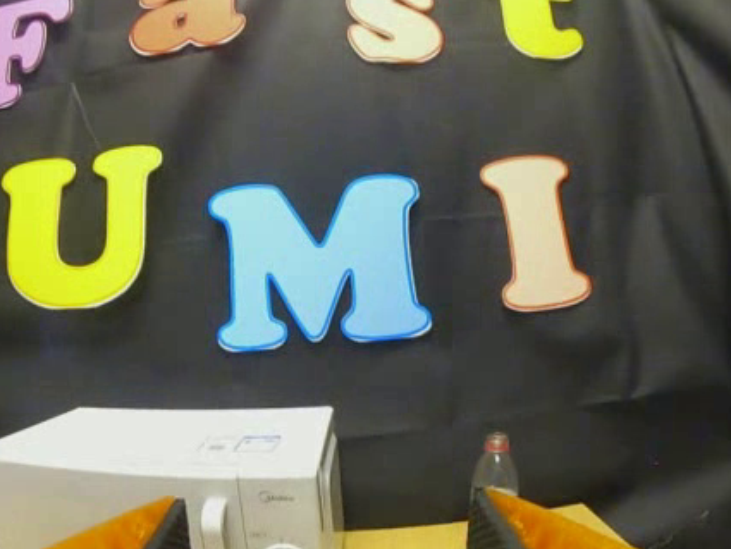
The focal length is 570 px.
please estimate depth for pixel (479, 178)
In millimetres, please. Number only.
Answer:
921
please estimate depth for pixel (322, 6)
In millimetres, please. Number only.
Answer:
956
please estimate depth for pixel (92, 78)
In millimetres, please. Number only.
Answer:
910
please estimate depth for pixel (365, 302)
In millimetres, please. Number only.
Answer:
887
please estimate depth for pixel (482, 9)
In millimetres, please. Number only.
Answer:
970
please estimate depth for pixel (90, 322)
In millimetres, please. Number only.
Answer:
845
